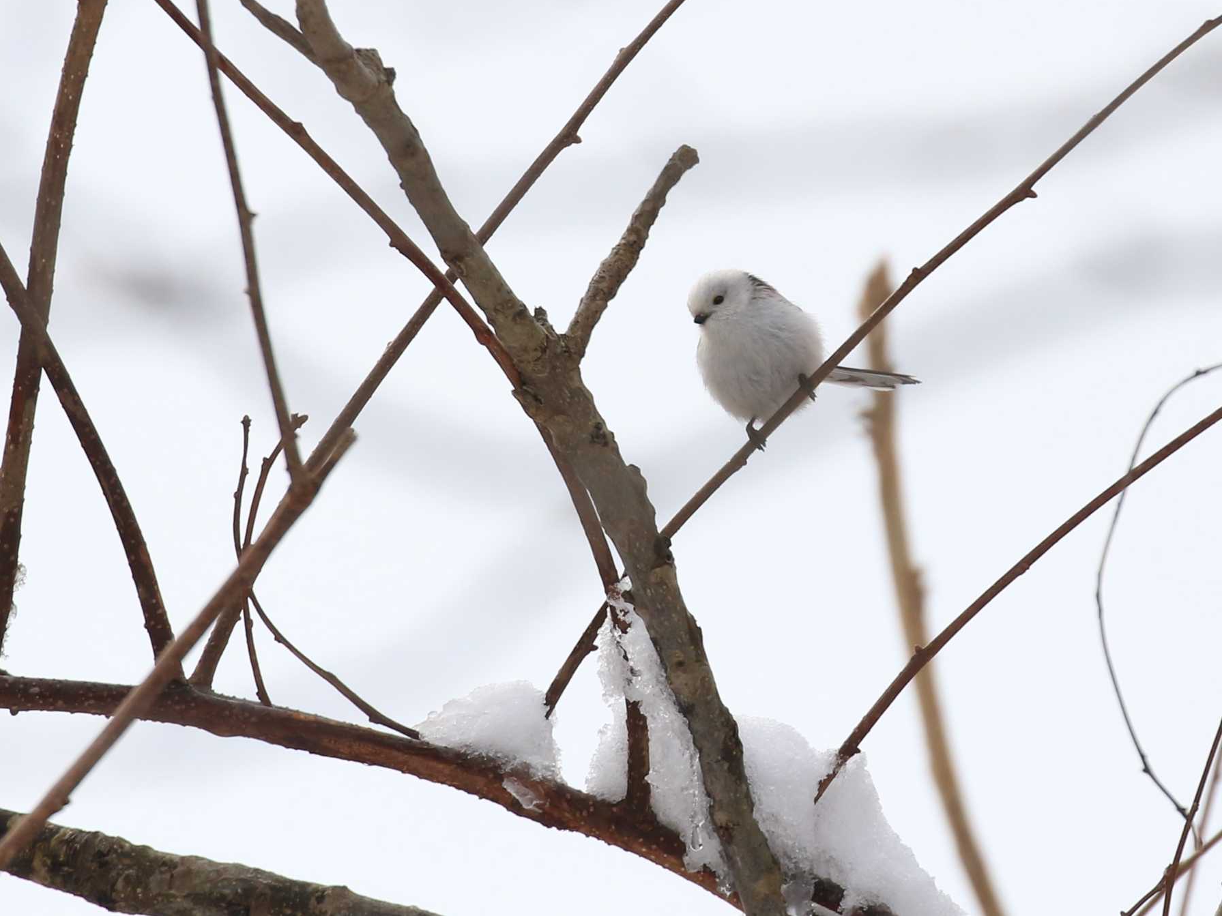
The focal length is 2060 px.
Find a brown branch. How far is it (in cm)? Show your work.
Position in the image: (626, 252)
Endpoints: (570, 347), (687, 149)
Span in pixels = sqrt((687 - 570)^2 + (347 - 149)^2) = 230 px
True span: about 9.5 cm
Distance = focal length * true span / span in pixels = 2060 * 9.5 / 230 = 85.1 cm
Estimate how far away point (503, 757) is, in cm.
84.1
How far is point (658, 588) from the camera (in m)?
0.79
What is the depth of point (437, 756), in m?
0.84
